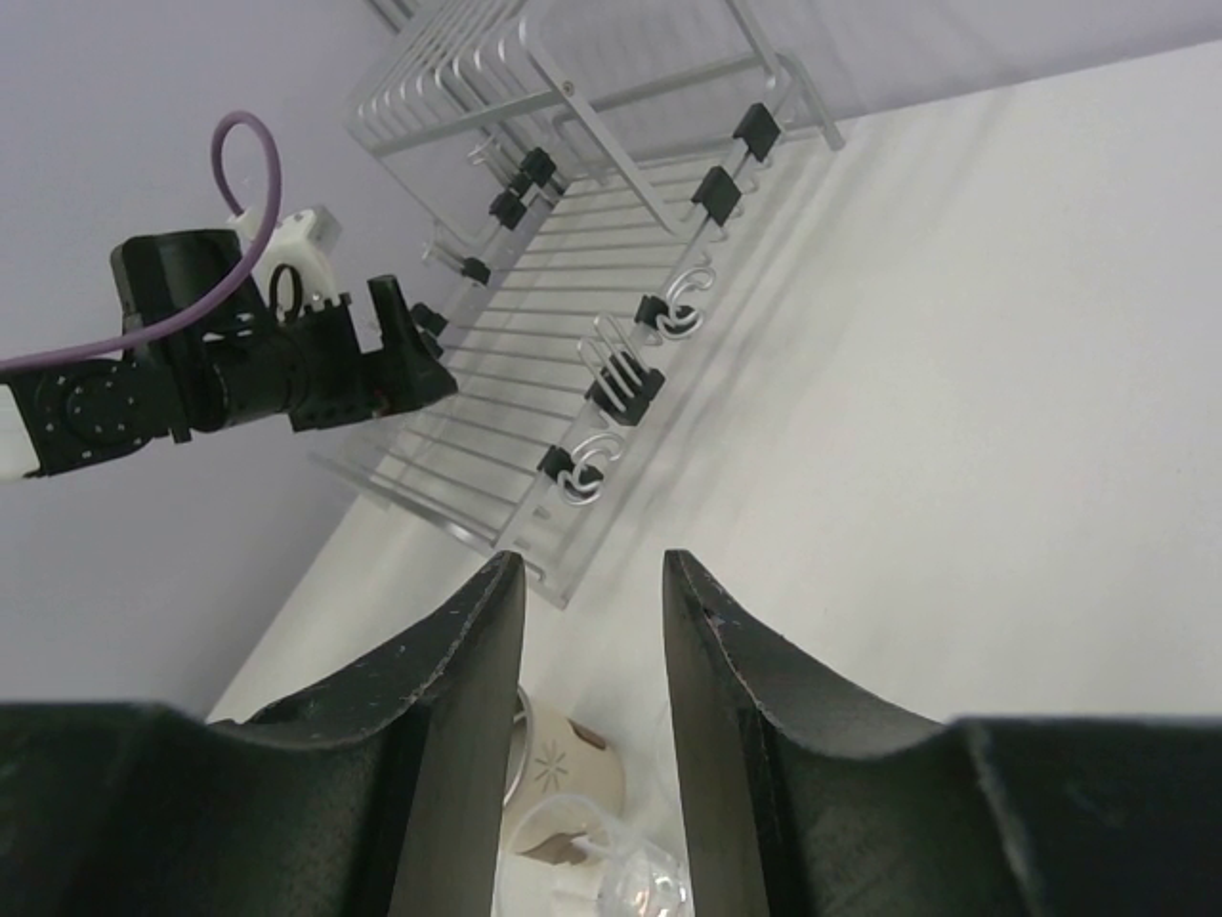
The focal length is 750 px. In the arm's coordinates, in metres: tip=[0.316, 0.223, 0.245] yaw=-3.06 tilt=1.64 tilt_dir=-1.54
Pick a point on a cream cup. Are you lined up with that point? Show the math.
Cream cup: at (554, 776)
Spot straight below the gripper: (950, 864)
Error right in the picture ≈ -0.148 m
Error up in the picture ≈ 0.051 m
Picture right, in the arm's axes = (cos(yaw), sin(yaw)) = (cos(-3.06), sin(-3.06)) = (-0.997, -0.082)
Picture up, in the arm's axes = (-sin(yaw), cos(yaw)) = (0.082, -0.997)
Move = error right × picture right + error up × picture up = -0.148 × (-0.997, -0.082) + 0.051 × (0.082, -0.997) = (0.152, -0.039) m
Goal = tip + move = (0.316, 0.223) + (0.152, -0.039) = (0.468, 0.184) m
Distance to move = √(0.152² + (-0.039)²) = 0.157 m
Lined up (within 0.02 m)? 0.157 ≥ 0.02, so no
